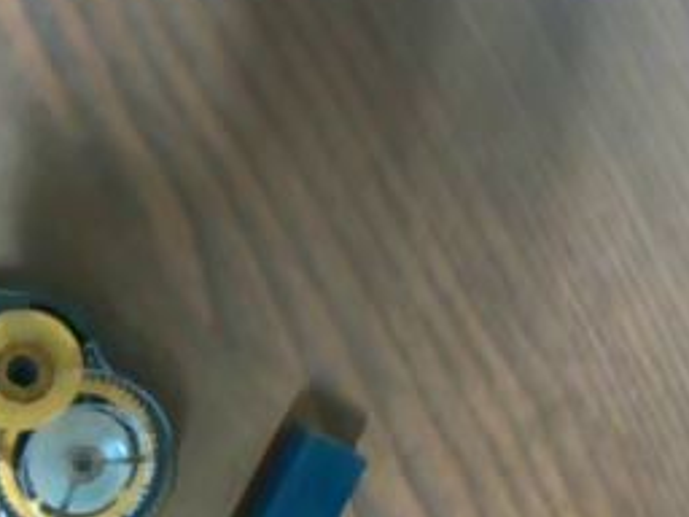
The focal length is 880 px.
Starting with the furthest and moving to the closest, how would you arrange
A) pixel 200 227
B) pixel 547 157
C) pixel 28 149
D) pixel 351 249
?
pixel 547 157
pixel 351 249
pixel 200 227
pixel 28 149

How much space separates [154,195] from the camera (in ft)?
0.737

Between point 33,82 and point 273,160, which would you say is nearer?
point 33,82

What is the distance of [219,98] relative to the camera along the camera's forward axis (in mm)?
232

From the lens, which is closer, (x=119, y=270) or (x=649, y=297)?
(x=119, y=270)

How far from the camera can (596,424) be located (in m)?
0.298

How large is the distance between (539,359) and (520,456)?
31mm

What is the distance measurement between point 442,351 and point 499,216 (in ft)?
0.147

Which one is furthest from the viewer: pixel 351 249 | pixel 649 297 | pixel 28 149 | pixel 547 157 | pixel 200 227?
pixel 649 297

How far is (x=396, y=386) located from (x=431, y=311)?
0.98 inches

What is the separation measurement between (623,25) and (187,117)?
151mm

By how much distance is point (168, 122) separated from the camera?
226mm

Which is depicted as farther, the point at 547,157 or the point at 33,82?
the point at 547,157

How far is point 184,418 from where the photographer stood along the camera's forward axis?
0.231 m

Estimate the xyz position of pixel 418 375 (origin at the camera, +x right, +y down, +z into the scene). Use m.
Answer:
(0.021, 0.035, 0.265)

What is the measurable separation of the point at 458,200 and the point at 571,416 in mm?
82

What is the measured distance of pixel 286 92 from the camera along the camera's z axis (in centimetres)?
24.1

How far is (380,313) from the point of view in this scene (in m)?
0.258

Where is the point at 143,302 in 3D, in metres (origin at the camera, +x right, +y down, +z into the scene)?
(-0.053, 0.012, 0.224)

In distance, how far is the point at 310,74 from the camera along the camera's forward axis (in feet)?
0.803

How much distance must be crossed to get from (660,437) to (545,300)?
0.229 feet

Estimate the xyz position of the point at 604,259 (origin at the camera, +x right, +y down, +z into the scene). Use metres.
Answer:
(0.083, 0.001, 0.296)

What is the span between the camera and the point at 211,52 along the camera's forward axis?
0.757 feet
